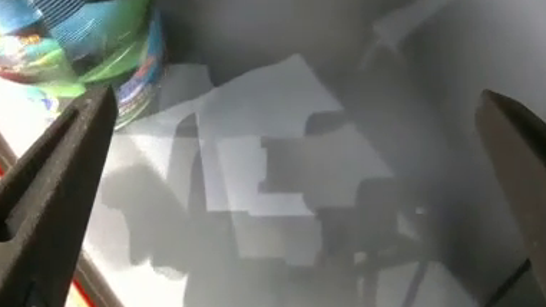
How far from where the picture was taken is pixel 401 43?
22.3 centimetres

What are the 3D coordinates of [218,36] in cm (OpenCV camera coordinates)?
(-2.5, -5.3, 20.9)

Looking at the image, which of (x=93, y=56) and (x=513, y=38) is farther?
(x=513, y=38)

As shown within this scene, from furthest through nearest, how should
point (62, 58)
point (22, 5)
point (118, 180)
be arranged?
point (118, 180)
point (62, 58)
point (22, 5)

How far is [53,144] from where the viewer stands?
3.90 inches

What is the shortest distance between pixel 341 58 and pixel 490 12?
8.5cm

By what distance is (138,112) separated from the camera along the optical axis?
0.622 ft

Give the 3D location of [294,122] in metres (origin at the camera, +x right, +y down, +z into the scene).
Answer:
(0.009, -0.014, 0.208)

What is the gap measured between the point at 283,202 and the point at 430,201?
6.6 centimetres

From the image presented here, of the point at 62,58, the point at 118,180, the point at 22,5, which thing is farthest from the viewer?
the point at 118,180

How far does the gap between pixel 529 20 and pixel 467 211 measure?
0.11m

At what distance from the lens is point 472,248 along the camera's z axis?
0.21m

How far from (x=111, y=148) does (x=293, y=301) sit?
98mm

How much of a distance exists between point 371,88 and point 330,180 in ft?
0.16

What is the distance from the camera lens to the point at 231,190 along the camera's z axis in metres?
0.20

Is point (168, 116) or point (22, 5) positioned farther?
point (168, 116)

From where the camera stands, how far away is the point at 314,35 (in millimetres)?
217

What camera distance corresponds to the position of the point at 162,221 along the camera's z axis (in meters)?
0.20

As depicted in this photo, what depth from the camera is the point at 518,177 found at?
10.5cm

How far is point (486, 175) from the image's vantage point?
0.713 ft

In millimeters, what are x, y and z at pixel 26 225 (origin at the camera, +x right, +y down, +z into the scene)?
(-43, 12, 81)

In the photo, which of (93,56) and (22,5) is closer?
(22,5)

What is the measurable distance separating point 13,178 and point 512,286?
20.3 centimetres
